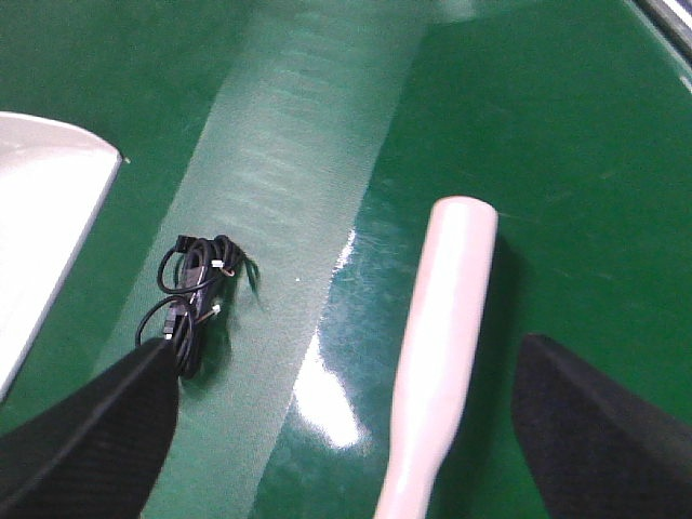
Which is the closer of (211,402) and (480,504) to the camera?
(480,504)

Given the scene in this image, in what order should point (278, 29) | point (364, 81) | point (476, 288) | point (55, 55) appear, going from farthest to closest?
1. point (55, 55)
2. point (278, 29)
3. point (364, 81)
4. point (476, 288)

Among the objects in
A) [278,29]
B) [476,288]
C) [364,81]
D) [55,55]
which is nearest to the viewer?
[476,288]

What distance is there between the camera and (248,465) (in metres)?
0.343

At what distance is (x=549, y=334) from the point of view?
1.085 feet

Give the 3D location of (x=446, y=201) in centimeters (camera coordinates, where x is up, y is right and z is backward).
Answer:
(2.4, 5.9, -31.7)

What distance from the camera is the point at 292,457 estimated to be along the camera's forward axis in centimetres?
33.9

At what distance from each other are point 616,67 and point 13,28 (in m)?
0.564

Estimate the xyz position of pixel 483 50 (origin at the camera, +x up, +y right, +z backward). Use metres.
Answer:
(0.148, 0.106, -0.416)

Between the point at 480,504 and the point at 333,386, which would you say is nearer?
the point at 480,504

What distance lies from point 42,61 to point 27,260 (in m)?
0.211

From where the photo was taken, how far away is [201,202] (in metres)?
0.421

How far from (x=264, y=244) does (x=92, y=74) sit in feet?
0.837

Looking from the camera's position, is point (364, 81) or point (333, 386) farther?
point (364, 81)

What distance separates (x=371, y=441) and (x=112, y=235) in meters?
0.258

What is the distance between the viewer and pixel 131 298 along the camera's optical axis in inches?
15.99

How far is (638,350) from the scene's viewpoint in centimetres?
31.7

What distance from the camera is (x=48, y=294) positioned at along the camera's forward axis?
1.368ft

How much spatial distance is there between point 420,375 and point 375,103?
0.225 metres

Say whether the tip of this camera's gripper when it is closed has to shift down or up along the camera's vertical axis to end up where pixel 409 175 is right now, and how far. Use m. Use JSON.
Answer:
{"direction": "up", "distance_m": 0.079}

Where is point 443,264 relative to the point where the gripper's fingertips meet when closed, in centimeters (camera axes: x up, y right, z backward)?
(1.7, 5.5, -18.3)

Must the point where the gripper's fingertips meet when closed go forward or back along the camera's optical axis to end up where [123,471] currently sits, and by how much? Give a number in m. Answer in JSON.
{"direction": "back", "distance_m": 0.027}

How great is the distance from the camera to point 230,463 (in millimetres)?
345

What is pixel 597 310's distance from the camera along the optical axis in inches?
12.99

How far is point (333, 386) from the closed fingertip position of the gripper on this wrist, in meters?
0.238

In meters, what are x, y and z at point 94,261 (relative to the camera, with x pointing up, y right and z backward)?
(-0.015, -0.199, -0.425)

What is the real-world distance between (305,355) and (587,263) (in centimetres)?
19.2
